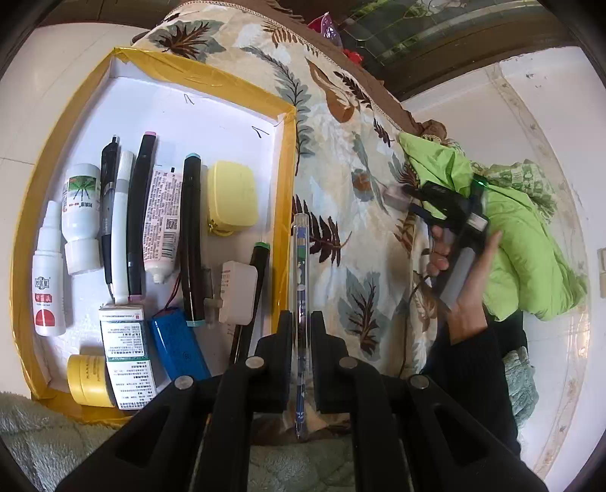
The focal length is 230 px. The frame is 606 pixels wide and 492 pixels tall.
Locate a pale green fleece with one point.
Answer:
[57, 435]

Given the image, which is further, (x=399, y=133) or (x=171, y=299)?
(x=399, y=133)

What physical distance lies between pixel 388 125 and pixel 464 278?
0.448 meters

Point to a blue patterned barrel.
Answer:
(301,288)

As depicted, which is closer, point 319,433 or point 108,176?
point 108,176

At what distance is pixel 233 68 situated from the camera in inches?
8.83

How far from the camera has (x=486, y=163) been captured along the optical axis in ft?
2.553

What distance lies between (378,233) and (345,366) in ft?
1.079

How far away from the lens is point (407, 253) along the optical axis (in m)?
0.428

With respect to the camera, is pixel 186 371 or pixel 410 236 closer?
pixel 186 371

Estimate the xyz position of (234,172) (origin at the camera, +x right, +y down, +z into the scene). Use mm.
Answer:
(-60, -75, 195)

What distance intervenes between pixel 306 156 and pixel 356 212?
110 millimetres

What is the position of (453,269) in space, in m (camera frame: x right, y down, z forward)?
(0.197, 0.018, 0.256)

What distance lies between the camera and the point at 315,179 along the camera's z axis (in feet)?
0.978

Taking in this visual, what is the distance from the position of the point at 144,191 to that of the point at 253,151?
0.128 metres

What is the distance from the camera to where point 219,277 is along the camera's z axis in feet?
0.643

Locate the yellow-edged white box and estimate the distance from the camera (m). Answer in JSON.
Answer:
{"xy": [282, 212], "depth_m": 0.220}

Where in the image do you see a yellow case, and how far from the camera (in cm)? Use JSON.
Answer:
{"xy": [233, 198], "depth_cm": 19.1}

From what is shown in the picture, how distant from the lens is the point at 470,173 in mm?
458

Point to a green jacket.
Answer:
(511, 234)

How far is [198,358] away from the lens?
0.522 ft

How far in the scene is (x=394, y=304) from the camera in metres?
0.376
